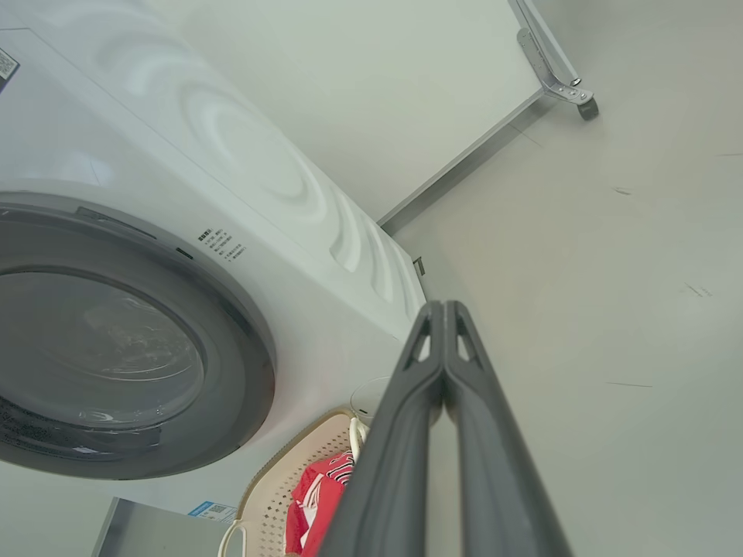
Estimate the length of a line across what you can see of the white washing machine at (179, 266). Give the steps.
Physical size ~ 85.4 cm
Edges: (179, 39), (179, 511)
Size in the image = 511 - 39 = 472 px
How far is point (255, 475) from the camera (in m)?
0.67
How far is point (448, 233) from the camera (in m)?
1.02
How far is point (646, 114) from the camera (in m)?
0.76
